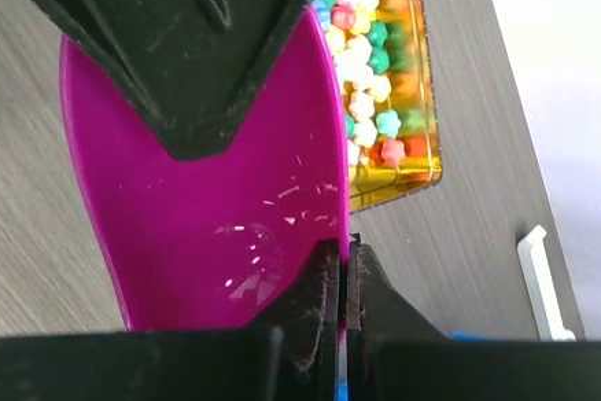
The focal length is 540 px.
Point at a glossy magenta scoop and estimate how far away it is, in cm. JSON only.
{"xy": [206, 236], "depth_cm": 15.3}
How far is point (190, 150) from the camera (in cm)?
11.4
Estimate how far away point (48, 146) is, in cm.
28.3
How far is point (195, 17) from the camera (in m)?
0.09
